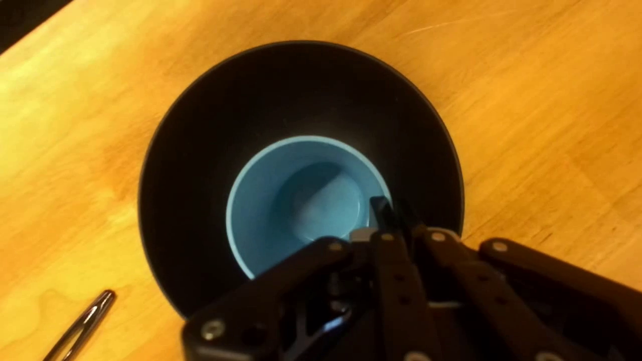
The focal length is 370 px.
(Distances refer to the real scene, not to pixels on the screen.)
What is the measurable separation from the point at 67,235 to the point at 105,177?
0.048 metres

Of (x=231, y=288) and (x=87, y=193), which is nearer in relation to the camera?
(x=231, y=288)

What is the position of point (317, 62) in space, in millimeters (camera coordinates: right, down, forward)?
(-3, -67, 205)

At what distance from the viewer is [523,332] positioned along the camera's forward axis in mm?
76

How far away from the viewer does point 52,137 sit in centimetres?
25.9

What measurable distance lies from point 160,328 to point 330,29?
24.0 cm

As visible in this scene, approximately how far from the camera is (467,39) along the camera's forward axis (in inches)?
10.25

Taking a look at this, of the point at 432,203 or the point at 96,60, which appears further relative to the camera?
the point at 96,60

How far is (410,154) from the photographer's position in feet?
0.726

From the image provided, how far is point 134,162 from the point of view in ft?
0.847

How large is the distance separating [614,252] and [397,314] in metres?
0.252

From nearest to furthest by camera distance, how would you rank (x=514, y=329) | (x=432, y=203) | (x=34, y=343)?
(x=514, y=329)
(x=432, y=203)
(x=34, y=343)

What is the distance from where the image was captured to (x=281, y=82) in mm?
220

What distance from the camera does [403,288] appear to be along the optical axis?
0.094 m

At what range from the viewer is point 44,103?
0.853 ft

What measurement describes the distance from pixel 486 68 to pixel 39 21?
13.14 inches

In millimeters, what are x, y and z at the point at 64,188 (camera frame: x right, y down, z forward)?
(-181, 4, 258)

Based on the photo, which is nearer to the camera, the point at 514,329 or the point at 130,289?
the point at 514,329

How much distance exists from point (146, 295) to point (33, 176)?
116 millimetres

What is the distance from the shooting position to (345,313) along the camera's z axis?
4.88 inches

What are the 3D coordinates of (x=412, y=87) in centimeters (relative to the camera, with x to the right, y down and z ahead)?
(4.6, -4.9, 19.1)

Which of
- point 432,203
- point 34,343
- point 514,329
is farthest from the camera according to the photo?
point 34,343

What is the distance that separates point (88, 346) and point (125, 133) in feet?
0.490
